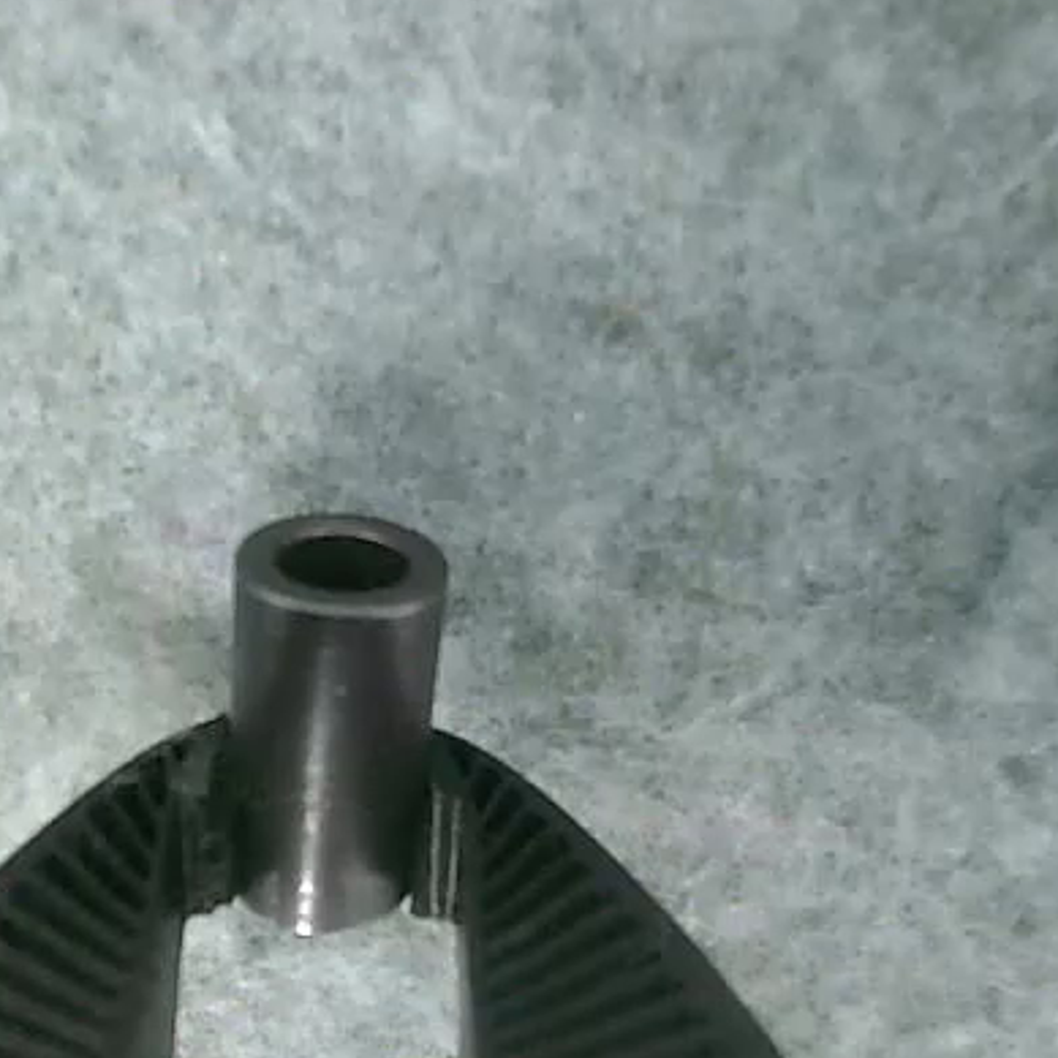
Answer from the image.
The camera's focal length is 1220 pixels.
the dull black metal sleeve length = 0.039m.
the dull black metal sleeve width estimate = 0.018m.
